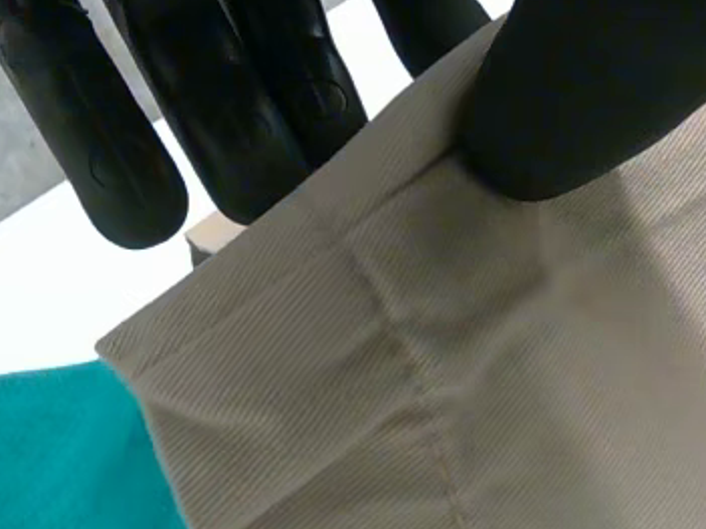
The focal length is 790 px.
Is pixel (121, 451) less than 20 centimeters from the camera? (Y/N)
N
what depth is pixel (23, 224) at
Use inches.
23.3 inches
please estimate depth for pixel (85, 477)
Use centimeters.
29.0 centimeters
